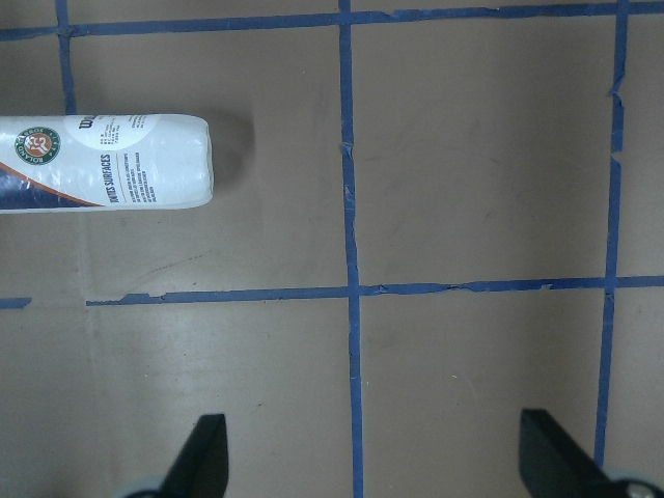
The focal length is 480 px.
Operator: Compute the depth of the surface at column 551, row 320 in camera coordinates. Tell me briefly.
Robot: Close to 17.7 in.
Operator: Find the depth of the surface at column 271, row 441. Tell me briefly.
Robot: Around 18.5 in.
Operator: How far does the surface at column 353, row 177 sit from the surface at column 551, row 320? Tell me briefly.
Robot: Just about 9.0 in.
Operator: Distance, the surface at column 480, row 244 to the surface at column 444, row 234? Tell me briefly.
Robot: Straight line: 1.4 in.
